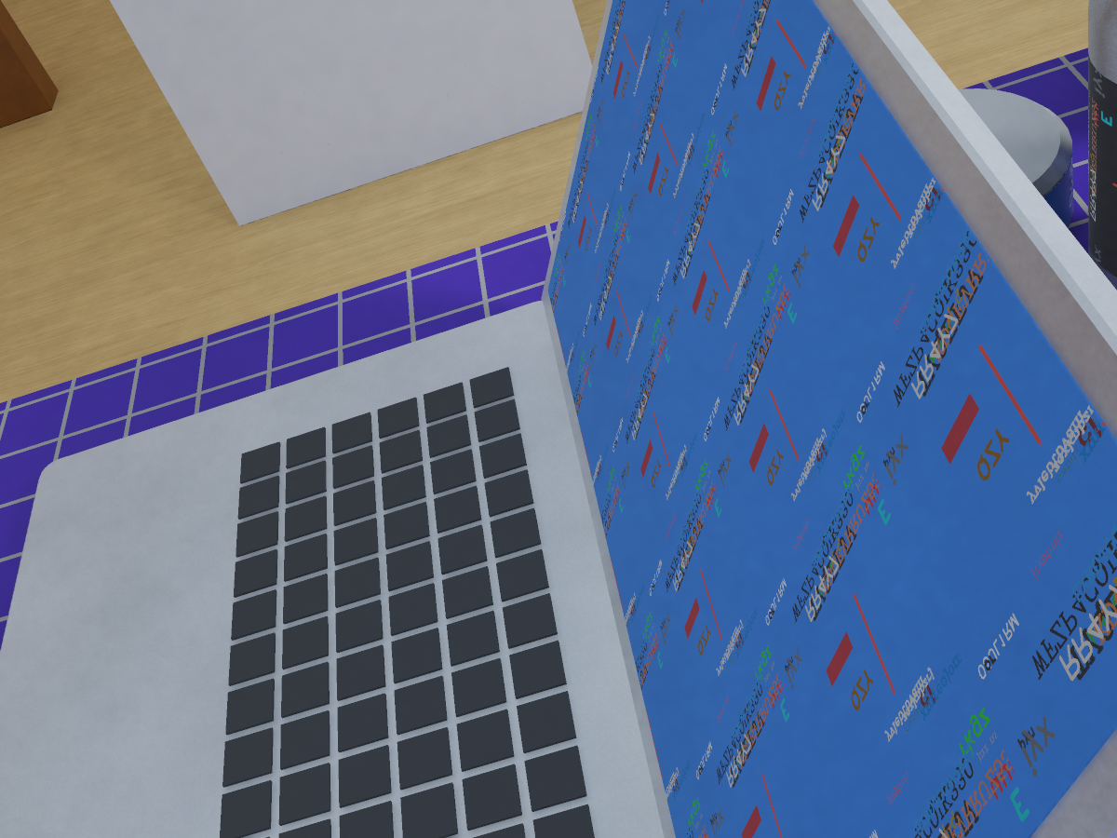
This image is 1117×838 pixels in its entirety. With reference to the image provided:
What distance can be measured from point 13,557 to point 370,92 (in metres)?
1.70

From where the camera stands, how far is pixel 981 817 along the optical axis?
0.19 meters

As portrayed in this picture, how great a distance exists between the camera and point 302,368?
0.55 metres

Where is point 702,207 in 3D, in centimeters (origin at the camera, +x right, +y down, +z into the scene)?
(3.7, -5.5, 32.9)

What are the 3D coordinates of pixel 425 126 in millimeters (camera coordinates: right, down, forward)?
(-226, -498, 2162)

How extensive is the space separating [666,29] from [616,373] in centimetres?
10.5

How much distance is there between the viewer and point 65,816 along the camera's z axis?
0.40 m

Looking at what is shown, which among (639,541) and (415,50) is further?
(415,50)

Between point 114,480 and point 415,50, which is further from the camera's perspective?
point 415,50

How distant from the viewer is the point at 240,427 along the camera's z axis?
1.681 feet

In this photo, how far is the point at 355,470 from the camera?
1.551 ft

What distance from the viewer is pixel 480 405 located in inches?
18.86

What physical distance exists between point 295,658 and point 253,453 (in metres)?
0.11

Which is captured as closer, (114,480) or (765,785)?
(765,785)

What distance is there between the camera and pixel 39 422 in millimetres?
578

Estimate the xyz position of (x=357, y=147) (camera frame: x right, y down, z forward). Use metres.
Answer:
(-0.343, -0.464, 2.172)

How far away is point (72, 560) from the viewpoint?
1.592 feet

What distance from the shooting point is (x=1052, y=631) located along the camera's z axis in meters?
0.18

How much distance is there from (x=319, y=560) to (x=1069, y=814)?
1.024 ft

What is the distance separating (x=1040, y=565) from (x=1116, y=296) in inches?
1.55

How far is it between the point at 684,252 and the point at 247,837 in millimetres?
213

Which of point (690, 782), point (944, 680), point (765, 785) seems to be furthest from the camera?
point (690, 782)

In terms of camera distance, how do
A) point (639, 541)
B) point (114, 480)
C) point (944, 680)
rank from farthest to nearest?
point (114, 480) > point (639, 541) > point (944, 680)
